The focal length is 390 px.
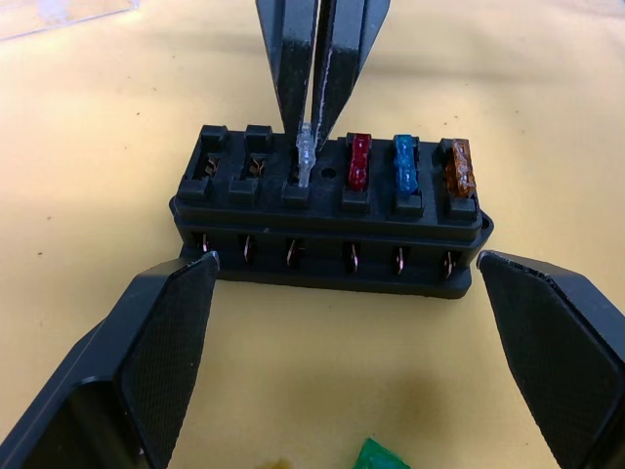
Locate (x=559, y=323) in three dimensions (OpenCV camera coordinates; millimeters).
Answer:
(44, 16, 69)

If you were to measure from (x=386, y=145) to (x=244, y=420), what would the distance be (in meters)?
0.10

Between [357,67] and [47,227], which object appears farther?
[47,227]

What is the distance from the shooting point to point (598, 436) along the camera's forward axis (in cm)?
6.0

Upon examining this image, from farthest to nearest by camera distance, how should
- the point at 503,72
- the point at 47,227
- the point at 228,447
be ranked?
the point at 503,72, the point at 47,227, the point at 228,447

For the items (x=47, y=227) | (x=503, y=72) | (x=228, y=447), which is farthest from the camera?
(x=503, y=72)

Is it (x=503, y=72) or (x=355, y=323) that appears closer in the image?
(x=355, y=323)

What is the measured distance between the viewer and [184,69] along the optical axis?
0.20 metres

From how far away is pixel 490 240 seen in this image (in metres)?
0.14

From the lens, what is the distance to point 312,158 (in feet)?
0.39

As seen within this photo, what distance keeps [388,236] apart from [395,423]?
5.3 centimetres

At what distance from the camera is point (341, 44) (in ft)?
0.34

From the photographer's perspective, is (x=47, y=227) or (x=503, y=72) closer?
(x=47, y=227)

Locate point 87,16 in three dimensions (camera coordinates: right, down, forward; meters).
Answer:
(-0.133, -0.128, 0.225)

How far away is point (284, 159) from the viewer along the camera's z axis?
0.417ft

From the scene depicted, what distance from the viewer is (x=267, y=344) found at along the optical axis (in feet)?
0.40

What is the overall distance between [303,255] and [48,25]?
217 millimetres

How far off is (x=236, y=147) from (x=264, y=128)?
0.038 feet

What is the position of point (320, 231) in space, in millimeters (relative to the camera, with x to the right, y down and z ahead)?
(2, -1, 120)

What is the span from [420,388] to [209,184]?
0.285 feet

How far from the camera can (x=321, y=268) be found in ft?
0.42

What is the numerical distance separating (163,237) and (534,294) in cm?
12.2

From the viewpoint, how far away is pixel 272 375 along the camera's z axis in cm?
11.6
